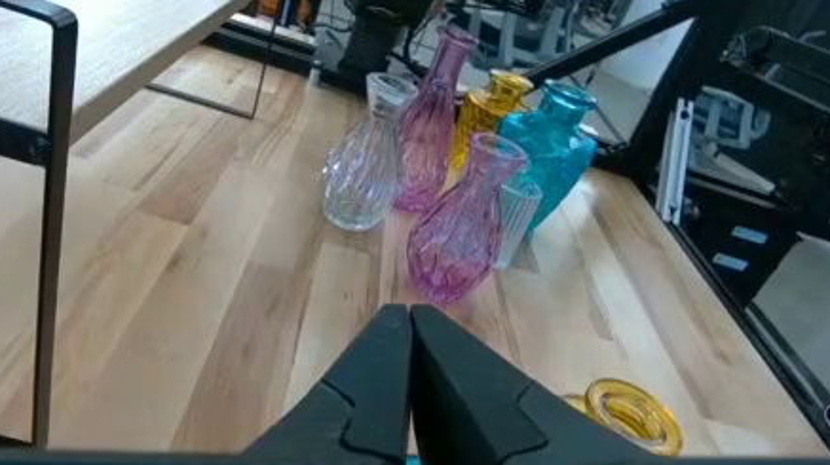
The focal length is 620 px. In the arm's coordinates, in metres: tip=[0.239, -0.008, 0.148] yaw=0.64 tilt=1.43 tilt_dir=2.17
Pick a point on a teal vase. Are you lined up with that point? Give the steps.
Teal vase: pixel (559, 147)
Going straight down, the gripper lands: below the picture
Offset right in the picture ~ 0.179 m
Offset up in the picture ~ 0.385 m
Picture right, in the arm's axes = (cos(yaw), sin(yaw)) = (cos(0.64), sin(0.64)) = (0.802, 0.597)
Picture up, in the arm's axes = (-sin(yaw), cos(yaw)) = (-0.597, 0.802)
Move = offset right * picture right + offset up * picture up = 0.179 * (0.802, 0.597) + 0.385 * (-0.597, 0.802) = (-0.086, 0.416) m
New position = tip + move = (0.239, -0.008) + (-0.086, 0.416) = (0.153, 0.408) m
Length of the move = sqrt((-0.086)**2 + 0.416**2) = 0.425 m
Lined up (within 0.02 m)? 0.425 >= 0.02, so no
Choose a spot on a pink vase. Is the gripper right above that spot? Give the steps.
Pink vase: pixel (454, 236)
Going straight down, the gripper lands: below the picture
Offset right in the picture ~ 0.085 m
Offset up in the picture ~ 0.260 m
Picture right, in the arm's axes = (cos(yaw), sin(yaw)) = (cos(0.64), sin(0.64)) = (0.802, 0.597)
Picture up, in the arm's axes = (-sin(yaw), cos(yaw)) = (-0.597, 0.802)
Move = offset right * picture right + offset up * picture up = 0.085 * (0.802, 0.597) + 0.260 * (-0.597, 0.802) = (-0.087, 0.259) m
New position = tip + move = (0.239, -0.008) + (-0.087, 0.259) = (0.152, 0.251) m
Length of the move = sqrt((-0.087)**2 + 0.259**2) = 0.273 m
Lined up (within 0.02 m)? 0.273 >= 0.02, so no
